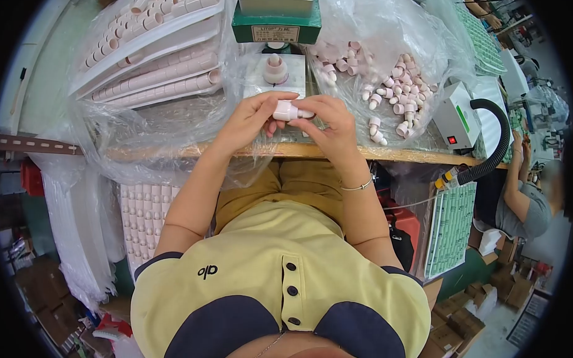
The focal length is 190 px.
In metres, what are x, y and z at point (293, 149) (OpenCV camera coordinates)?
(0.013, -0.058, 0.376)

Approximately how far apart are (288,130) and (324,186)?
164 millimetres

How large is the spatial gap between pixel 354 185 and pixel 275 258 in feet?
0.56

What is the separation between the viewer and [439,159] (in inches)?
15.90

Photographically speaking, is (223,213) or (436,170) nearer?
(223,213)

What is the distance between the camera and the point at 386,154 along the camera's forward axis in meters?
0.39

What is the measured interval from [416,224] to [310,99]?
69.3 cm

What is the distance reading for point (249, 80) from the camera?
0.34 meters

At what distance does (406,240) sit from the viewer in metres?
0.58

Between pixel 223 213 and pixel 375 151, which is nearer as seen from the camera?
pixel 375 151

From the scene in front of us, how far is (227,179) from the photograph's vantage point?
0.44m

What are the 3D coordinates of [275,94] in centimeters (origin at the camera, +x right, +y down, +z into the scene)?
(-1.7, -12.9, 27.1)

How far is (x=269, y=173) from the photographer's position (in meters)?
0.49

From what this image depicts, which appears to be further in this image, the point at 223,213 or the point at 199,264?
the point at 223,213

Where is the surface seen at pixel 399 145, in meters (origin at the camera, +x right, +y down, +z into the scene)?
(0.273, -0.080, 0.397)

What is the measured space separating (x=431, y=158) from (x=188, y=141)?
591 mm

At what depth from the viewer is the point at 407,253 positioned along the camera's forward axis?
0.58 meters

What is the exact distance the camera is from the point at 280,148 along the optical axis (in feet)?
1.22

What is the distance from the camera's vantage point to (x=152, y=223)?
464 mm

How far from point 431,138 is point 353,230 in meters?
0.36

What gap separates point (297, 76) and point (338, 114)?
0.16m

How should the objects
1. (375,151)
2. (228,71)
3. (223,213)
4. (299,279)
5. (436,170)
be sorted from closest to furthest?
(299,279), (228,71), (375,151), (223,213), (436,170)

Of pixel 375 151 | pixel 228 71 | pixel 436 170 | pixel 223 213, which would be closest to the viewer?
pixel 228 71
